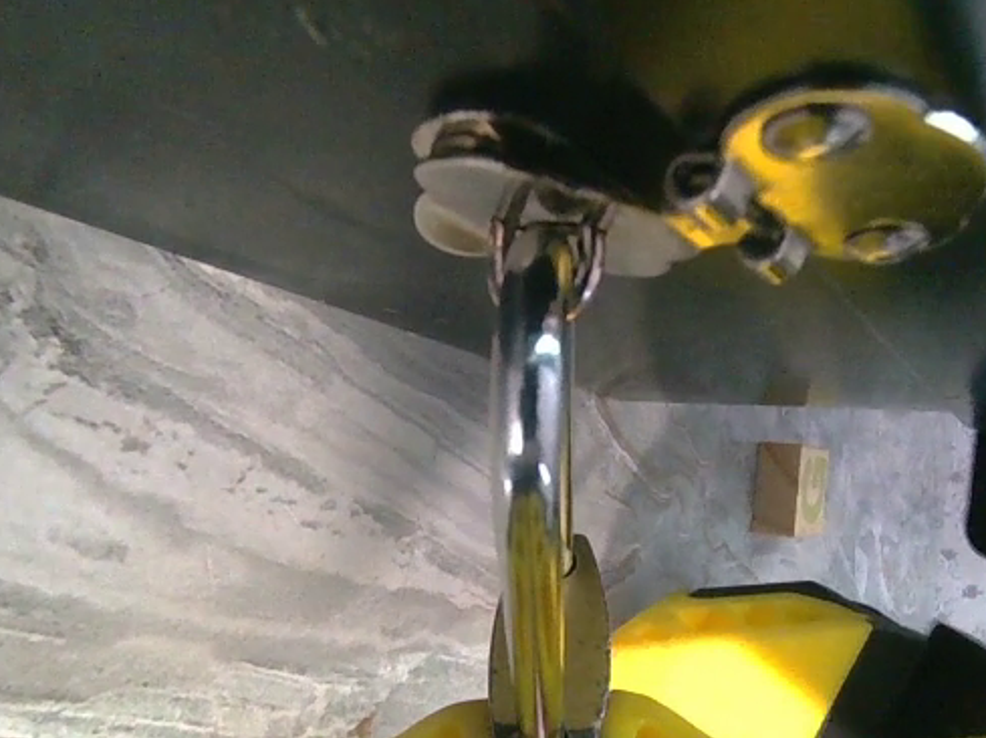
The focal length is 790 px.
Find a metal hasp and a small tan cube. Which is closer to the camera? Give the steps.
Metal hasp: pixel (843, 158), depth ≈ 5.2 cm
Small tan cube: pixel (787, 488), depth ≈ 24.9 cm
Compare the depths: 5.2 < 24.9
Closer: metal hasp
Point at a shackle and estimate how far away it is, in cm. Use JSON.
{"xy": [535, 404], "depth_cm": 6.2}
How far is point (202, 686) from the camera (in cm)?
10.0
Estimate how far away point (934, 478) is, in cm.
52.9
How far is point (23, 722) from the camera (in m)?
0.084
